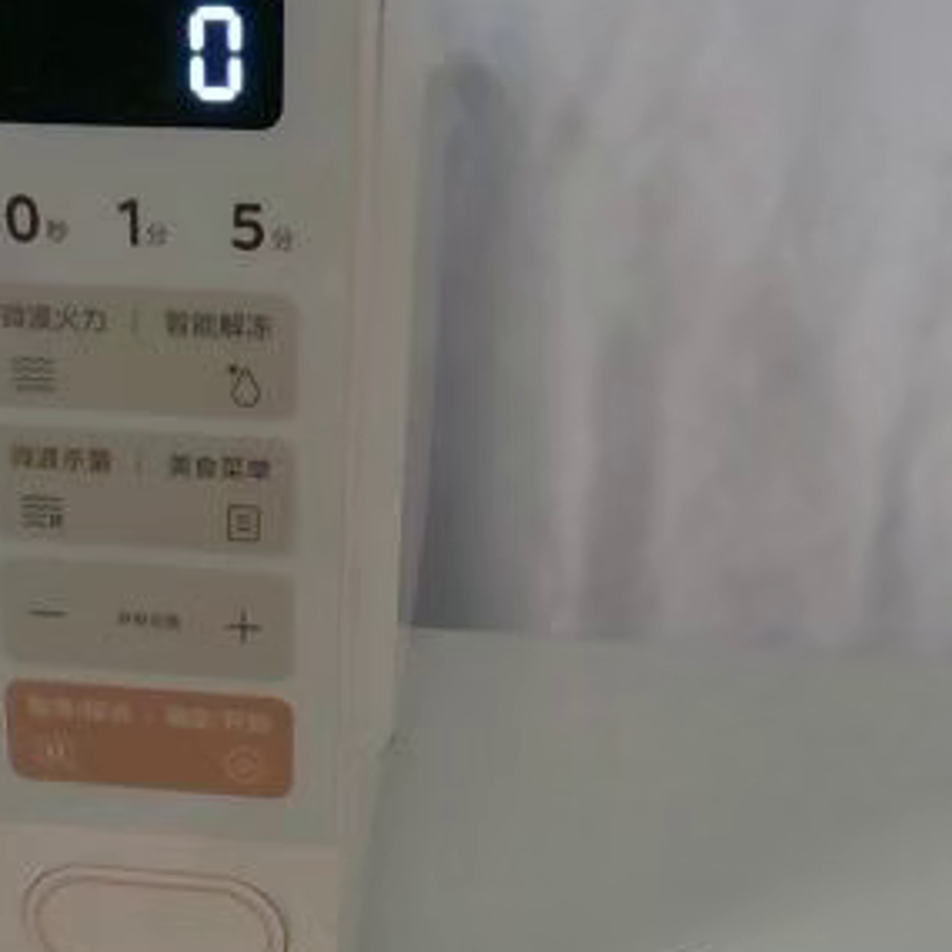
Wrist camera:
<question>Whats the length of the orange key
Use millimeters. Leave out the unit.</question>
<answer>59</answer>
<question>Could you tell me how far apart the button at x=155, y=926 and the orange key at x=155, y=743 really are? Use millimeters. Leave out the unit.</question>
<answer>46</answer>
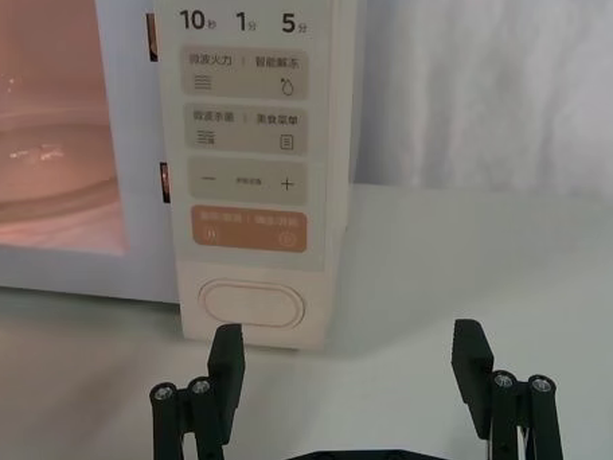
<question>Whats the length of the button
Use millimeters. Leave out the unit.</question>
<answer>58</answer>
